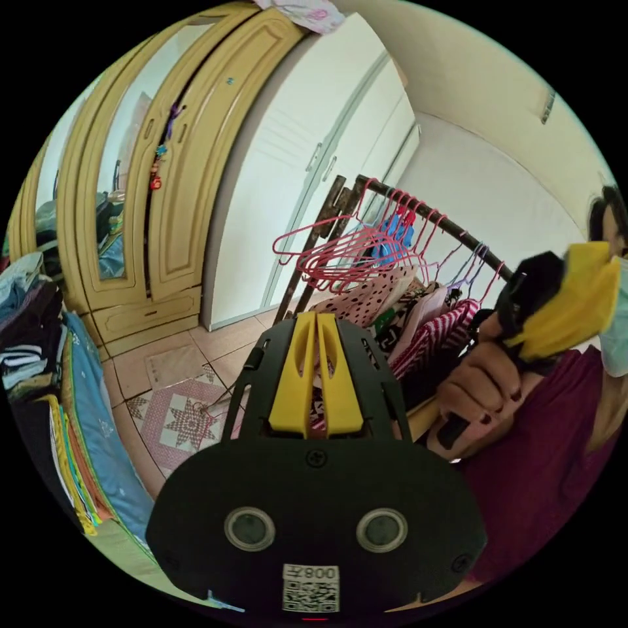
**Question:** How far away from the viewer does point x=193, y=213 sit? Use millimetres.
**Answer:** 1019

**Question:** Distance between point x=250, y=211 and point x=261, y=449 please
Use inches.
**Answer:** 63.6

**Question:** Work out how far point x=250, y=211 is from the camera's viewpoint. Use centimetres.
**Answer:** 127.6

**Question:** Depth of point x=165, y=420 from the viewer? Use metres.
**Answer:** 1.046

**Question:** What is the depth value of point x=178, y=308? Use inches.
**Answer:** 57.5

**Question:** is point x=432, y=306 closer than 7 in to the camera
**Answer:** No

